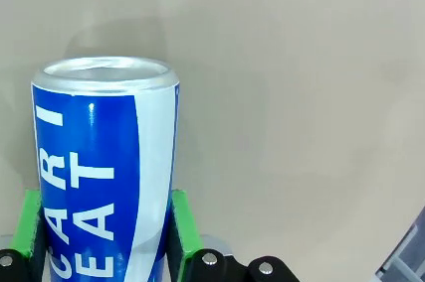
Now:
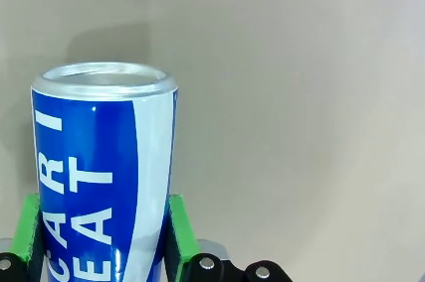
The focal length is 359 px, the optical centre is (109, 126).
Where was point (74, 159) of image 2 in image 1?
moved
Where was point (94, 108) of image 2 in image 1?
moved
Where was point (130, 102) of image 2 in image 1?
moved
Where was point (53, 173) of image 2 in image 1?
moved
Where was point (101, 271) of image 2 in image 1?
moved
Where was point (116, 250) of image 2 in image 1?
moved
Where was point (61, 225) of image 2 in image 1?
moved
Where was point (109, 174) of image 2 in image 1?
moved
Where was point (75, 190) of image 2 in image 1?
moved
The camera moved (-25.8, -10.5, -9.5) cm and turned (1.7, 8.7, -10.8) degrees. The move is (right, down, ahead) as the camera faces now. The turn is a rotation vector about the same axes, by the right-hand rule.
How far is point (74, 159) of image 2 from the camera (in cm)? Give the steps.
In image 1: it moved, so can't triangulate
Depth ≈ 11.0 cm
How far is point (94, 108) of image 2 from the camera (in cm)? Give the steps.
In image 1: it moved, so can't triangulate
Depth ≈ 10.3 cm
